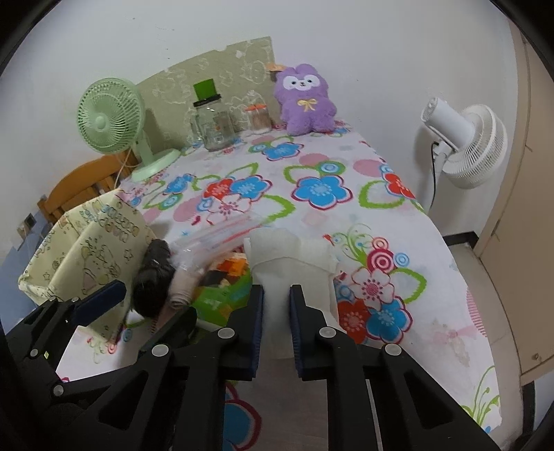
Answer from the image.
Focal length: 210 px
Q: How far is it from the white sock at x=294, y=263 over to the flowered tablecloth at x=429, y=243? Reply in plain English.
A: It comes to 15.6 centimeters.
Q: What's the camera depth reading for the white sock at x=294, y=263? Reply in plain English.
A: Maybe 13.6 centimeters.
Q: Which is further into the scene, point x=368, y=172 or the flowered tablecloth at x=429, y=243? Reply in plain English.
A: That would be point x=368, y=172.
Q: Distance of point x=187, y=174 from the lens? Reply in plain English.
A: It's 42.6 centimeters away.
Q: Please tell me the depth of point x=169, y=218 as seen from the camera. Reply in plain English.
A: About 31.0 centimeters.
Q: From the camera's viewpoint, is point x=114, y=326 closer in than point x=217, y=355? (yes/no)
A: no
Q: Less than 20 centimeters from the camera: is that where point x=436, y=355 is? (yes/no)
A: yes
